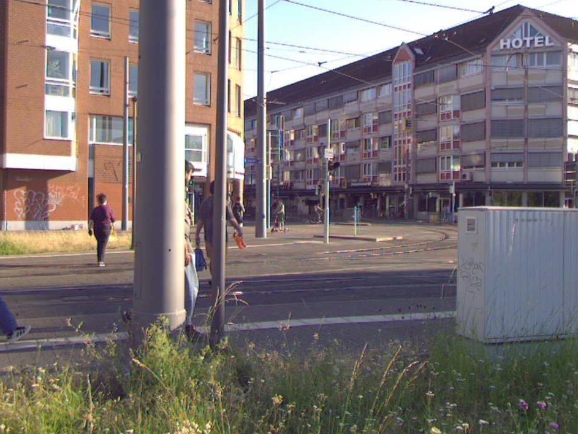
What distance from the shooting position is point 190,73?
40.4 metres

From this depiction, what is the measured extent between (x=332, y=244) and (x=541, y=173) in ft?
147

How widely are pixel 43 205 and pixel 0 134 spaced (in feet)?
14.6

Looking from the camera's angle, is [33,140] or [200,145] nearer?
[33,140]

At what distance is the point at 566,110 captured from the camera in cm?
5949

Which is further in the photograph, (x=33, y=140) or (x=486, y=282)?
(x=33, y=140)

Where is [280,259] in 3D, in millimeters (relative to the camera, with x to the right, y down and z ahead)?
(-241, 982, 14593)

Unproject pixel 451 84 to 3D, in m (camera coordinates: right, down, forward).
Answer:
(16.57, -13.13, 63.36)

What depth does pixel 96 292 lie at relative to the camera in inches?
352

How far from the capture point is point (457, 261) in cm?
535

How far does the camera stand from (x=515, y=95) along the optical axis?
67.2 m

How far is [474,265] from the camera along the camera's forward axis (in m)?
5.20

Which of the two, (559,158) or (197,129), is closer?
(197,129)

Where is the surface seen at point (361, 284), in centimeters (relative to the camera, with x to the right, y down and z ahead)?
(119, 108, 1036)

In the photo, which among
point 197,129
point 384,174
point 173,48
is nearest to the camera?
point 173,48

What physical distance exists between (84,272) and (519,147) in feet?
180

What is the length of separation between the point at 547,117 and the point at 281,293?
55.7 m

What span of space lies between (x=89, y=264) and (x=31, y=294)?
4.05 metres

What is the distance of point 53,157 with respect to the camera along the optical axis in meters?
32.5

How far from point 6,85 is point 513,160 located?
53733 millimetres

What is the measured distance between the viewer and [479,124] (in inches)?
2383

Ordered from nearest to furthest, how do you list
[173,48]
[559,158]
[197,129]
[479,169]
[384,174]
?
[173,48] < [197,129] < [559,158] < [479,169] < [384,174]

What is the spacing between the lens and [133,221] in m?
4.35
